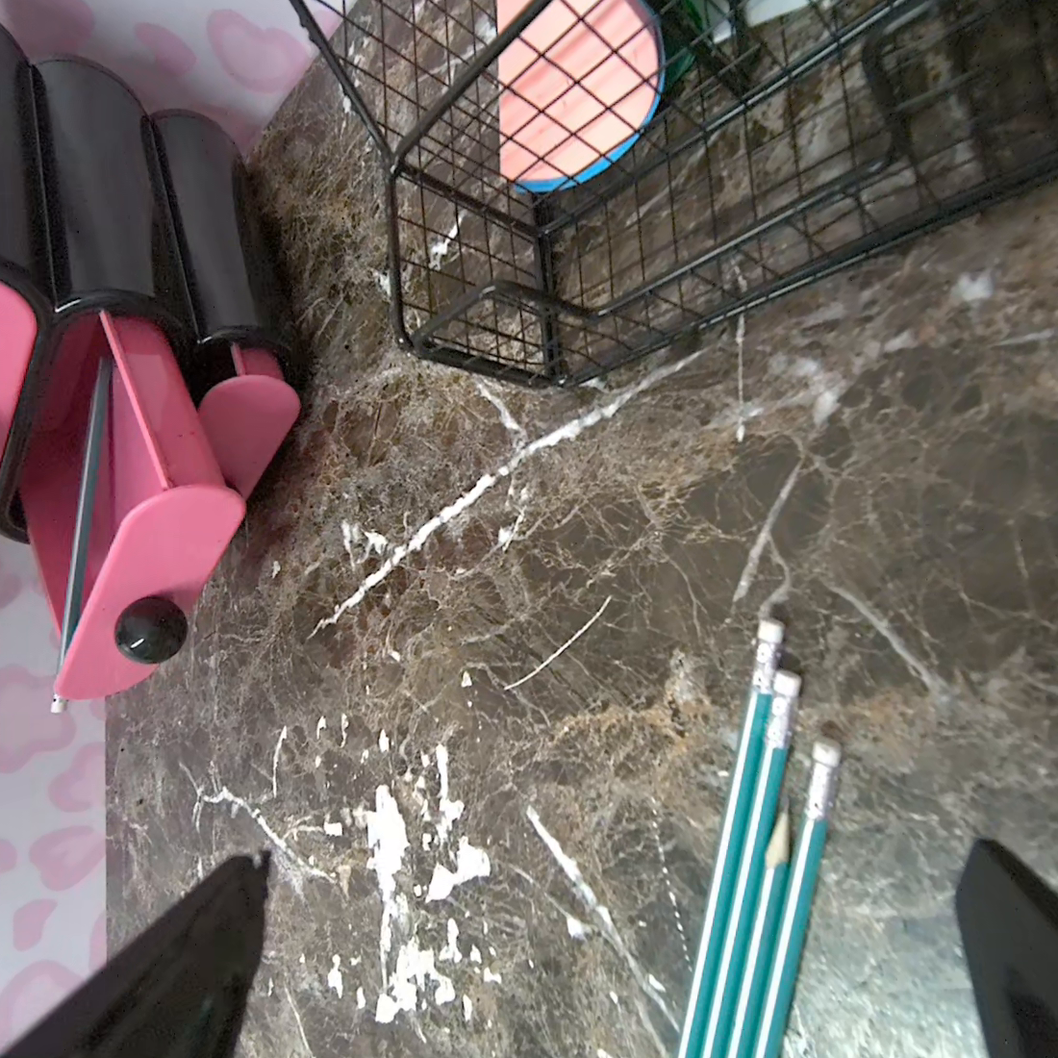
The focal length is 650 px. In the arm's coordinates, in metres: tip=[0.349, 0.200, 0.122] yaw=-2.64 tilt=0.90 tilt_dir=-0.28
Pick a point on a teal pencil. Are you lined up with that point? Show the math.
Teal pencil: pixel (741, 797)
Going straight down, the gripper lands at: (864, 768)
Gap right in the picture ≈ -0.033 m
Gap up in the picture ≈ -0.013 m
Picture right, in the arm's axes = (cos(yaw), sin(yaw)) = (cos(-2.64), sin(-2.64)) = (-0.877, -0.481)
Picture up, in the arm's axes = (-sin(yaw), cos(yaw)) = (0.481, -0.877)
Move = gap right × picture right + gap up × picture up = -0.033 × (-0.877, -0.481) + (-0.013) × (0.481, -0.877) = (0.023, 0.027) m
Target = tip + move = (0.349, 0.200) + (0.023, 0.027) = (0.372, 0.227) m
Length of the move = √(0.023² + 0.027²) = 0.035 m
Lined up (within 0.02 m)? 0.035 ≥ 0.02, so no
